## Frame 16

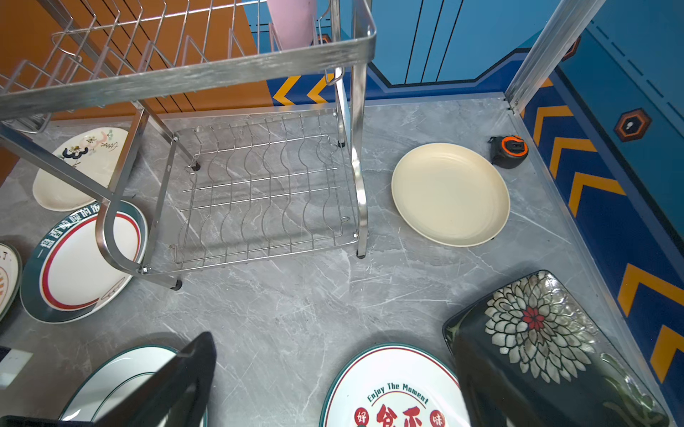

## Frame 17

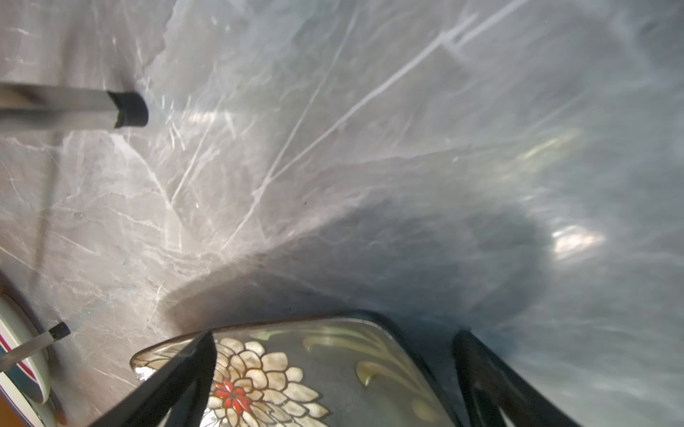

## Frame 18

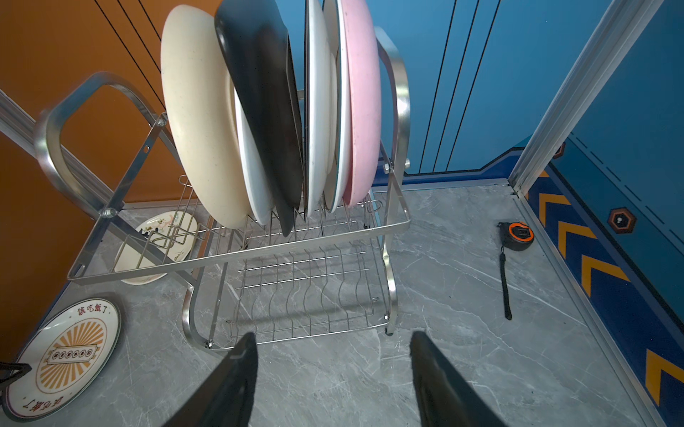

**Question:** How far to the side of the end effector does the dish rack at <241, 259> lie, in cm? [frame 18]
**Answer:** left 7.7

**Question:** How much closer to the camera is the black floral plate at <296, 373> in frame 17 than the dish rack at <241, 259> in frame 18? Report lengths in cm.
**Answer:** 7.9

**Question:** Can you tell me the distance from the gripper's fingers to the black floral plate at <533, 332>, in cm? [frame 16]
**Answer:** 38.6

